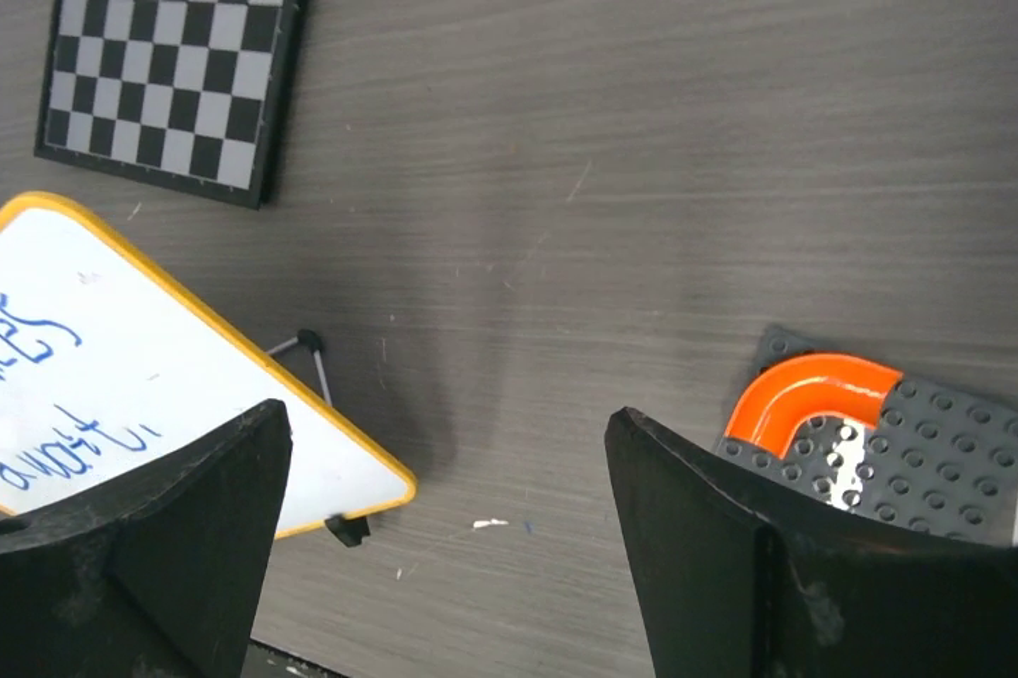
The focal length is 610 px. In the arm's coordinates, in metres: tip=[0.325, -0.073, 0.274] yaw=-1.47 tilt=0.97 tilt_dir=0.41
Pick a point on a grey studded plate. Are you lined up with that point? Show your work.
Grey studded plate: at (943, 452)
Going straight down, the gripper lands at: (622, 385)
Gap right in the image ≈ 0.163 m
Gap up in the image ≈ -0.033 m
Image right, in the arm's axes = (cos(yaw), sin(yaw)) = (cos(-1.47), sin(-1.47)) = (0.101, -0.995)
Image up, in the arm's axes = (-sin(yaw), cos(yaw)) = (0.995, 0.101)
Move = gap right × image right + gap up × image up = 0.163 × (0.101, -0.995) + (-0.033) × (0.995, 0.101) = (-0.016, -0.166) m
Goal = tip + move = (0.325, -0.073) + (-0.016, -0.166) = (0.309, -0.239) m
Distance to move = √((-0.016)² + (-0.166)²) = 0.167 m
Lined up (within 0.02 m)? 0.167 ≥ 0.02, so no
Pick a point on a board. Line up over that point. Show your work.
Board: at (81, 367)
Going straight down, the gripper lands at: (622, 385)
Gap right in the image ≈ -0.274 m
Gap up in the image ≈ 0.013 m
Image right, in the arm's axes = (cos(yaw), sin(yaw)) = (cos(-1.47), sin(-1.47)) = (0.101, -0.995)
Image up, in the arm's axes = (-sin(yaw), cos(yaw)) = (0.995, 0.101)
Move = gap right × image right + gap up × image up = -0.274 × (0.101, -0.995) + 0.013 × (0.995, 0.101) = (-0.015, 0.274) m
Goal = tip + move = (0.325, -0.073) + (-0.015, 0.274) = (0.310, 0.201) m
Distance to move = √((-0.015)² + 0.274²) = 0.274 m
Lined up already (within 0.02 m)? 0.274 ≥ 0.02, so no
